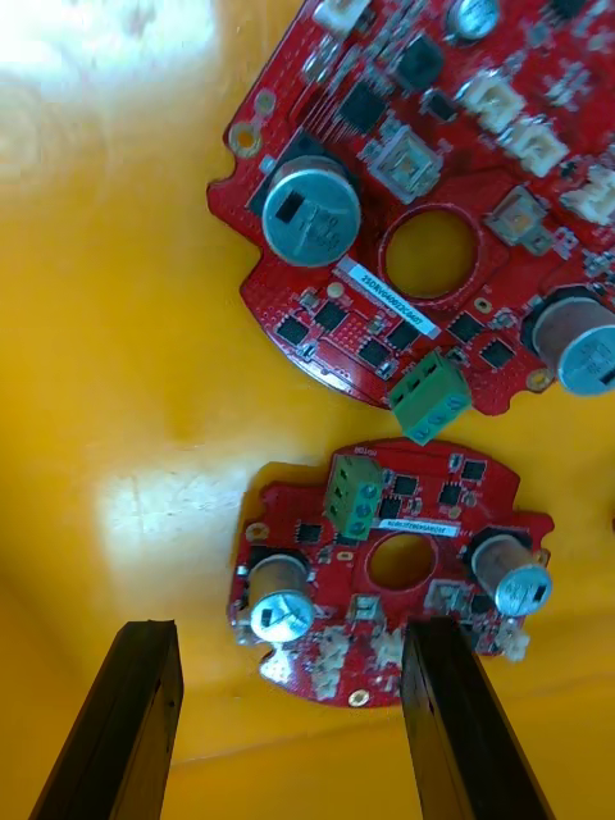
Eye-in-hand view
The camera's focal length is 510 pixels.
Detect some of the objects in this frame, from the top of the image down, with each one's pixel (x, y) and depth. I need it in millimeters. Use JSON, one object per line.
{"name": "red circuit board", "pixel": [331, 328], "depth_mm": 111}
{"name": "red circuit board", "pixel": [470, 495], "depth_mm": 137}

